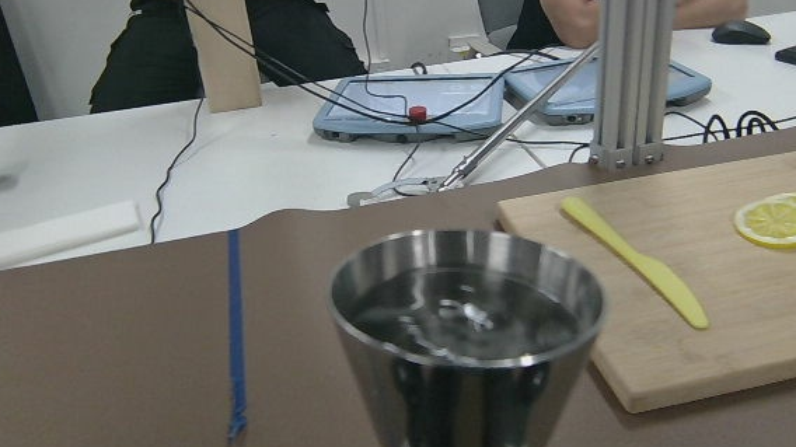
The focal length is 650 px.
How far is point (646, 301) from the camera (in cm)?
45.0
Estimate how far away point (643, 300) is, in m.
0.452
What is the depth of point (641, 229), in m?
0.531
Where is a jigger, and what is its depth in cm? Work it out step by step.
Pixel: (433, 363)
Edges: (348, 359), (586, 359)
Span in pixels = 586 - 348 = 238 px
Physical span ~ 7.0 cm
Depth = focal length * physical span / span in pixels = 650 * 7.0 / 238 = 19.1 cm
